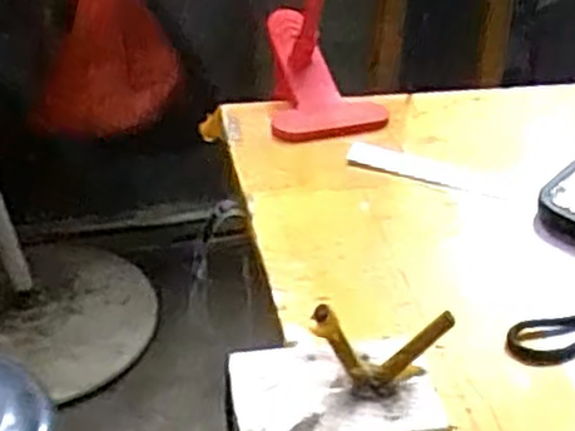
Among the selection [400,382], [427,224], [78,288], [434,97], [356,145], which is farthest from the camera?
[78,288]

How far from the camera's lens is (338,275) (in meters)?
0.41

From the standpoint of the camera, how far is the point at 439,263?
0.41m

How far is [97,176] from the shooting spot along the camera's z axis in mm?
1570

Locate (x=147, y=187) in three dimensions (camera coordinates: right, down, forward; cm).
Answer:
(-25.2, -5.0, 157.1)

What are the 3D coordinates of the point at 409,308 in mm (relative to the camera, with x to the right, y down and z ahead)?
(55, 43, 386)

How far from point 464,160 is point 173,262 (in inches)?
43.02

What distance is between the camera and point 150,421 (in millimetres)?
1292

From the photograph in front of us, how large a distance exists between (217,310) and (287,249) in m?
1.04

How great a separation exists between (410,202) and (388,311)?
0.10m

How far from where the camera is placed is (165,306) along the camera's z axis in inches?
57.73

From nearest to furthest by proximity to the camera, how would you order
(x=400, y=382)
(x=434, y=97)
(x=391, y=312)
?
(x=400, y=382)
(x=391, y=312)
(x=434, y=97)

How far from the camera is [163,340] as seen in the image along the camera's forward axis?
137.3 centimetres

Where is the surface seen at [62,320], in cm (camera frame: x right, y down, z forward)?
(-35.6, 16.6, 138.1)

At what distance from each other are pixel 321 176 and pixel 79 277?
102.2 centimetres

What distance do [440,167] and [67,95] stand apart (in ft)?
3.75

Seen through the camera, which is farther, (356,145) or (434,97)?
(434,97)

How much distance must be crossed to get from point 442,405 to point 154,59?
1.24m

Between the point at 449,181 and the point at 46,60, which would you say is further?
the point at 46,60

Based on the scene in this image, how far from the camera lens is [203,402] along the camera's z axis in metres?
1.30

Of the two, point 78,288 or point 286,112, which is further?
point 78,288

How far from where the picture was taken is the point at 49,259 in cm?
147.7

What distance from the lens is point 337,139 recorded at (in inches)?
20.21
